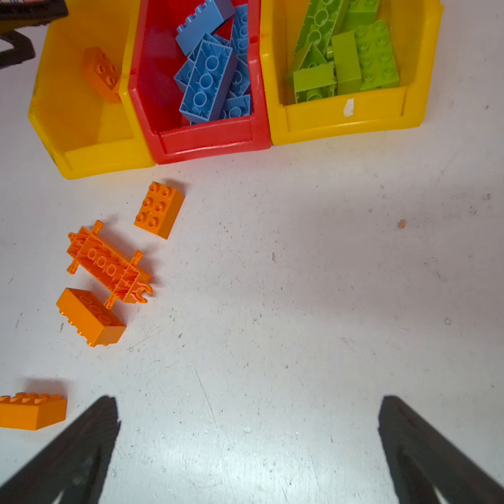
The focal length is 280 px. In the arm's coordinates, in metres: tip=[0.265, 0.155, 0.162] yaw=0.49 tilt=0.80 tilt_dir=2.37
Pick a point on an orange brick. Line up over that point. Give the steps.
Orange brick: at (97, 324)
Spot straight below the gripper: (297, 368)
Error right in the picture ≈ -0.178 m
Error up in the picture ≈ 0.036 m
Picture right, in the arm's axes = (cos(yaw), sin(yaw)) = (cos(0.49), sin(0.49)) = (0.882, 0.471)
Picture up, in the arm's axes = (-sin(yaw), cos(yaw)) = (-0.471, 0.882)
Move = error right × picture right + error up × picture up = -0.178 × (0.882, 0.471) + 0.036 × (-0.471, 0.882) = (-0.174, -0.052) m
New position = tip + move = (0.265, 0.155) + (-0.174, -0.052) = (0.091, 0.103) m
Distance to move = √((-0.174)² + (-0.052)²) = 0.182 m
Lined up before the move (within 0.02 m)? 0.182 ≥ 0.02, so no
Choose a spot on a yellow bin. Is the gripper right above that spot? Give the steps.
Yellow bin: at (382, 109)
Spot straight below the gripper: (297, 368)
Error right in the picture ≈ 0.083 m
Error up in the picture ≈ 0.183 m
Picture right, in the arm's axes = (cos(yaw), sin(yaw)) = (cos(0.49), sin(0.49)) = (0.882, 0.471)
Picture up, in the arm's axes = (-sin(yaw), cos(yaw)) = (-0.471, 0.882)
Move = error right × picture right + error up × picture up = 0.083 × (0.882, 0.471) + 0.183 × (-0.471, 0.882) = (-0.013, 0.200) m
New position = tip + move = (0.265, 0.155) + (-0.013, 0.200) = (0.252, 0.355) m
Distance to move = √((-0.013)² + 0.200²) = 0.200 m
Lined up (within 0.02 m)? 0.200 ≥ 0.02, so no
